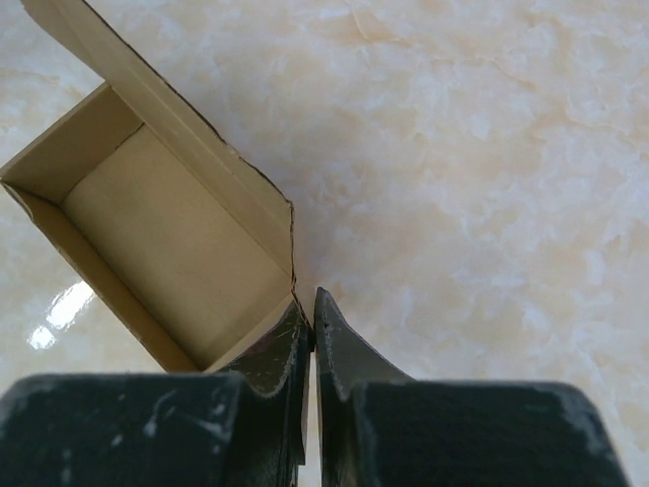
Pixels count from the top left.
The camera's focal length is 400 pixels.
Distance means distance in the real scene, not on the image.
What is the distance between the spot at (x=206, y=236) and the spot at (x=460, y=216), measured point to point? 7.2 inches
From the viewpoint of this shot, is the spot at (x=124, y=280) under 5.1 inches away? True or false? false
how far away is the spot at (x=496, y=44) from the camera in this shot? 12.1 inches
